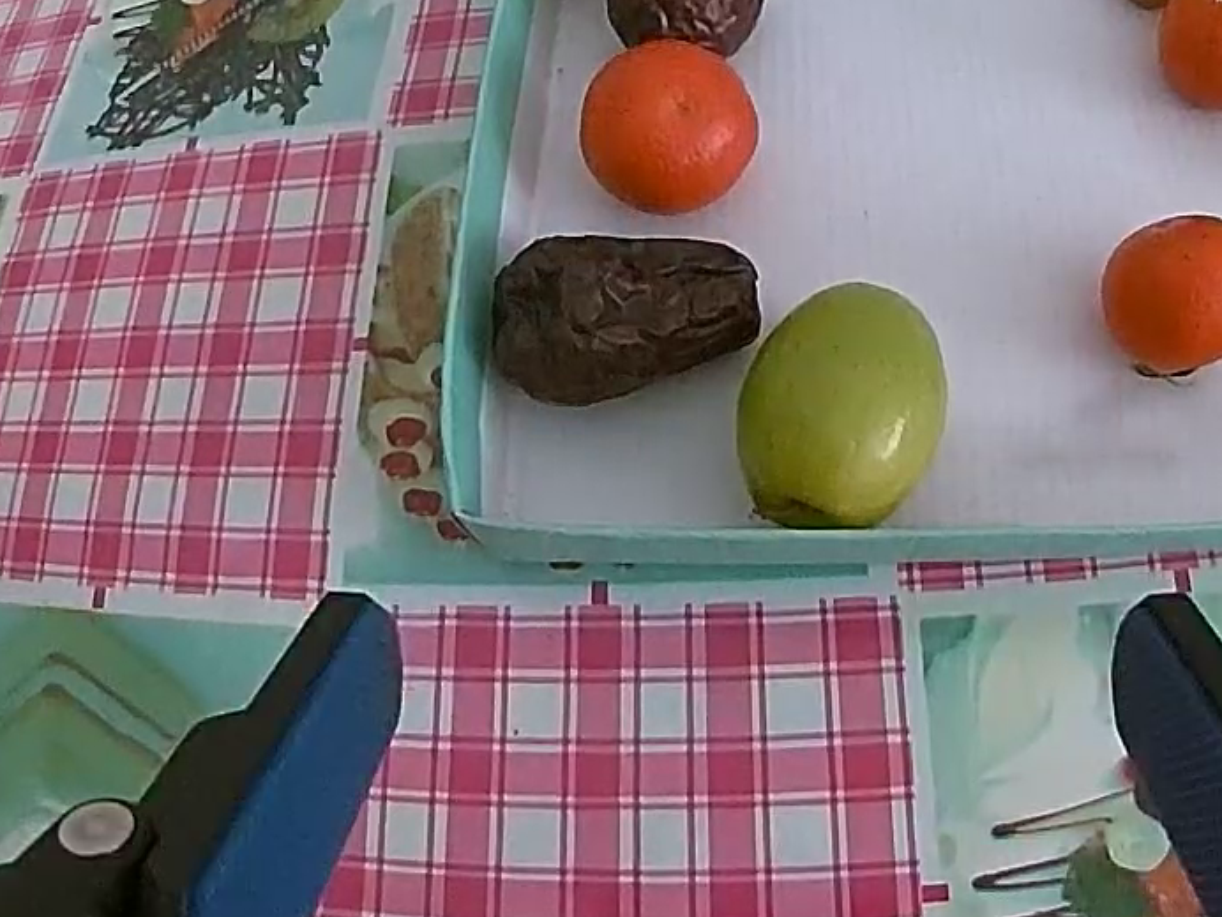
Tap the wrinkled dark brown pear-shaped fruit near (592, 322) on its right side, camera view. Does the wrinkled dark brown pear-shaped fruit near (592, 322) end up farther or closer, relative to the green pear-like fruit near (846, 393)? farther
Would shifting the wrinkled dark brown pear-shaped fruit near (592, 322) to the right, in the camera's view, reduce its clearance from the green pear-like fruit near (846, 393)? yes
